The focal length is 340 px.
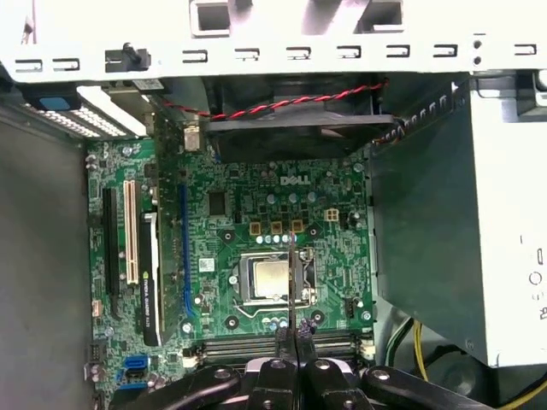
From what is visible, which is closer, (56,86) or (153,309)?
(56,86)

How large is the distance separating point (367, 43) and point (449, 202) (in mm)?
98

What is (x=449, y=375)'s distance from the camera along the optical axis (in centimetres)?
31.0

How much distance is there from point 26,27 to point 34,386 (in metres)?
0.286

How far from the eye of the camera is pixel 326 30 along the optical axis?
31.6cm

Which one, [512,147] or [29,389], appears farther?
[29,389]

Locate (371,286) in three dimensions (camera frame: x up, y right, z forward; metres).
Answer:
(-0.070, 0.088, 0.303)

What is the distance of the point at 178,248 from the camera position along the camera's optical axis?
264 mm

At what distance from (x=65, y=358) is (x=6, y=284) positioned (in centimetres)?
8.5

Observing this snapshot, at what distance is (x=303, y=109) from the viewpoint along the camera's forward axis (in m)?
0.157

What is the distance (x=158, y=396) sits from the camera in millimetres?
91

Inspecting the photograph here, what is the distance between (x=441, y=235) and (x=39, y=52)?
0.720 feet

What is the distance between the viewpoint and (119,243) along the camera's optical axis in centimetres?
28.6

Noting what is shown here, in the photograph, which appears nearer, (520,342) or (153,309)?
(520,342)

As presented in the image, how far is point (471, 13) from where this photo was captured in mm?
327

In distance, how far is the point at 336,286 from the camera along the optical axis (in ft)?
0.981

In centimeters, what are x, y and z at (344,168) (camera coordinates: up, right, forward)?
(3.6, 6.4, 30.4)

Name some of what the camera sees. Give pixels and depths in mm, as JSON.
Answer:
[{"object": "processor socket", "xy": [268, 281], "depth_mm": 291}, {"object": "ram", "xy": [256, 348], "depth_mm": 291}]
